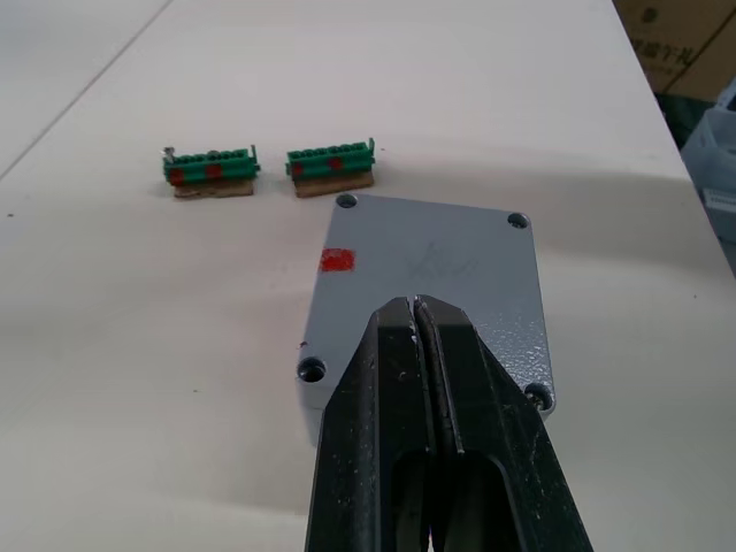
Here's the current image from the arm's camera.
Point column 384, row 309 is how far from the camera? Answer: About 3.4 in
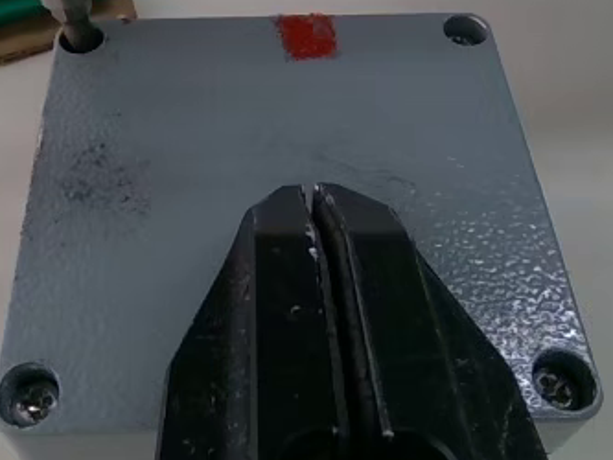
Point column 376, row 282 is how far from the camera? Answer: About 3.2 in
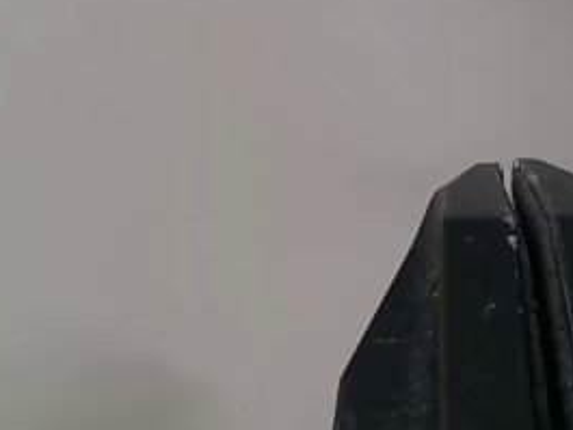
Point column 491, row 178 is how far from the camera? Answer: About 3.3 in
